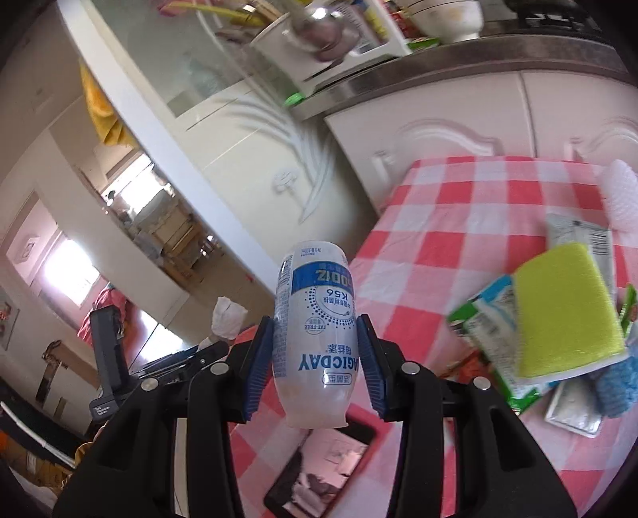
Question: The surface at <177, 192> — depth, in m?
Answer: About 0.355 meters

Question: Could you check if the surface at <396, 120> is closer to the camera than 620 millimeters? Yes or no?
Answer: Yes

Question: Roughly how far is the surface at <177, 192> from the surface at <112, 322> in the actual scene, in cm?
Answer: About 26.2 centimeters

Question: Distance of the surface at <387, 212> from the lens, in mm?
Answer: About 369 millimeters

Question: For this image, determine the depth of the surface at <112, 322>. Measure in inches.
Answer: About 6.4 inches

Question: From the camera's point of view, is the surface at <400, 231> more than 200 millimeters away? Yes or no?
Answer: Yes

